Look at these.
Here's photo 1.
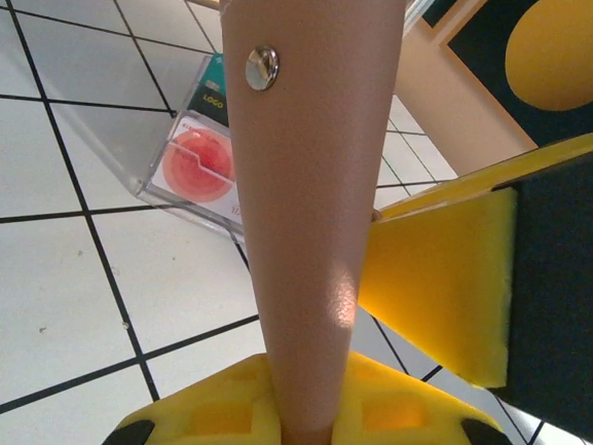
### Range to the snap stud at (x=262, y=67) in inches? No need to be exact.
2 inches

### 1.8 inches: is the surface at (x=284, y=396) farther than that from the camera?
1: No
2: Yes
2

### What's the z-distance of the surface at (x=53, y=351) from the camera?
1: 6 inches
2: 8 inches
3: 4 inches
2

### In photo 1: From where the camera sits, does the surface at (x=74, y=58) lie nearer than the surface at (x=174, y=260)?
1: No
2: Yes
1

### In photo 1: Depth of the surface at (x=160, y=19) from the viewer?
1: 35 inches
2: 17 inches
2

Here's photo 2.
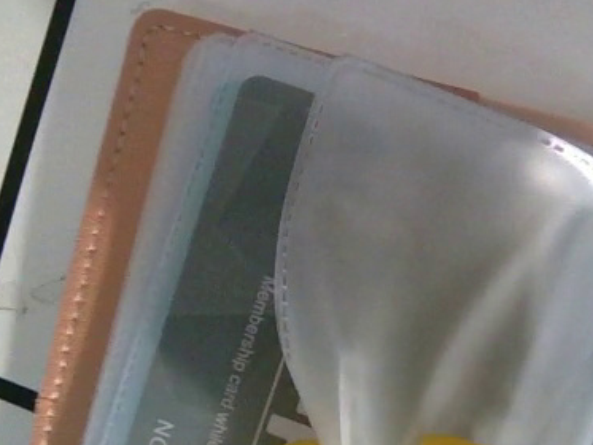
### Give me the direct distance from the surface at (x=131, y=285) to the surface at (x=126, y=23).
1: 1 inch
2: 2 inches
2

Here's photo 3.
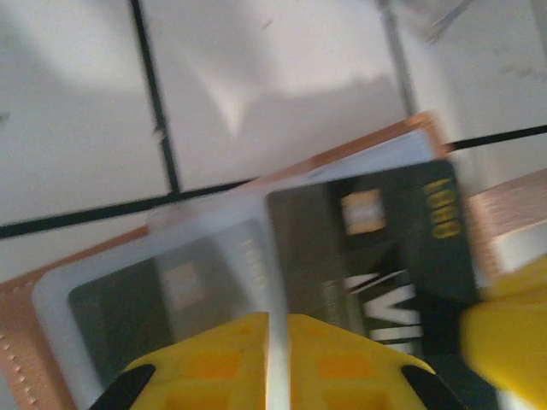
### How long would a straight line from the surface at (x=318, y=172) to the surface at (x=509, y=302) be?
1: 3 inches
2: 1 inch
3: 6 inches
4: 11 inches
1

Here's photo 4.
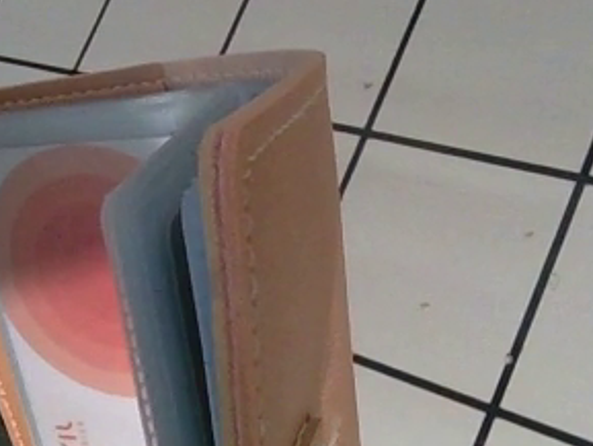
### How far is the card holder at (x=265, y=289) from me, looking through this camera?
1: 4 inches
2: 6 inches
1

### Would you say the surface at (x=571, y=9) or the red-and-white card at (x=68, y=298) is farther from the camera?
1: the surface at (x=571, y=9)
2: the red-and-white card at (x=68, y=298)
1

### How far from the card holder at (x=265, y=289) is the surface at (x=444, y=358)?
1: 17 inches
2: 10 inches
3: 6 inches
2

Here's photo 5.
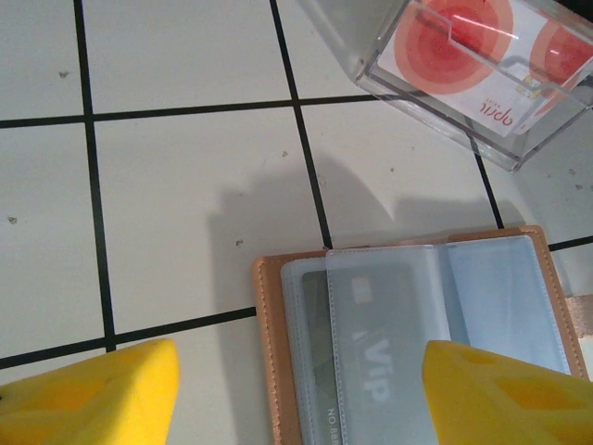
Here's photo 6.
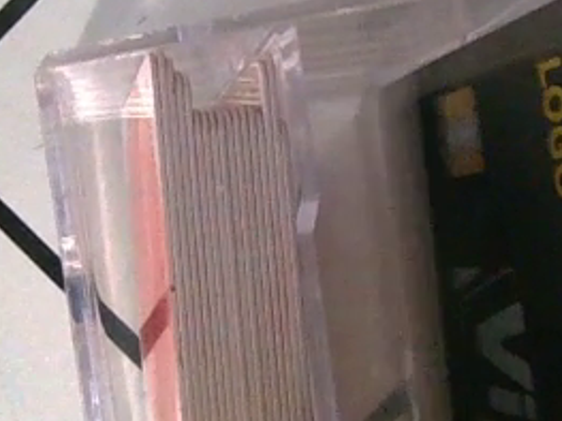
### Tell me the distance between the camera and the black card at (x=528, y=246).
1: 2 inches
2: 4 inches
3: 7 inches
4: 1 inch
2

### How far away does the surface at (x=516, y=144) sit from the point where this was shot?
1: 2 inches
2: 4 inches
2

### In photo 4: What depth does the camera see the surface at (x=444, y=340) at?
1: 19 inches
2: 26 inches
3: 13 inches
3

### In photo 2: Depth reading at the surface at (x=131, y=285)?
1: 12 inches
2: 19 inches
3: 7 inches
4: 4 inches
4

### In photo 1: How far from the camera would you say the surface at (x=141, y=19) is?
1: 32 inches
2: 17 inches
2

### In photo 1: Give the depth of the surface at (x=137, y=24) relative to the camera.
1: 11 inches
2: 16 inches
2

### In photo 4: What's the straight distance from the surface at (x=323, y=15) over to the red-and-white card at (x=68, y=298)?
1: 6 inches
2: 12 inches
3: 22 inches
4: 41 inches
2

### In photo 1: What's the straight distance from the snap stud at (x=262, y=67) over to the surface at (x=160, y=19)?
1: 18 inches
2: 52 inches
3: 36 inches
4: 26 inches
1

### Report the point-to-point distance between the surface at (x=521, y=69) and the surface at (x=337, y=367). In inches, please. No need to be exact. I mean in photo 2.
2 inches

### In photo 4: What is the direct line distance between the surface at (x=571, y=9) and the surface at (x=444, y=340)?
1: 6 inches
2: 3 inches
1

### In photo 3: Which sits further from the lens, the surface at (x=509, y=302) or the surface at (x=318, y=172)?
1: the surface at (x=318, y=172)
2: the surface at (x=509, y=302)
1

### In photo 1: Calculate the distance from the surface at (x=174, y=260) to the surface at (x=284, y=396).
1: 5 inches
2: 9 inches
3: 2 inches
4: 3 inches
2

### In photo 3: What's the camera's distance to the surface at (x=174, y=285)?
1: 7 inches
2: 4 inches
2

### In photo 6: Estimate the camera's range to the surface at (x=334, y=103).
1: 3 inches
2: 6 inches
2

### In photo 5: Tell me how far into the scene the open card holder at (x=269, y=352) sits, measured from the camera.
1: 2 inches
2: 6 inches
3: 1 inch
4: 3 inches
2

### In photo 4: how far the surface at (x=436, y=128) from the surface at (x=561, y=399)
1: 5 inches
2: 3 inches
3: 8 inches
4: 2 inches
1

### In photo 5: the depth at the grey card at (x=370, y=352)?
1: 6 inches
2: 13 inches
1

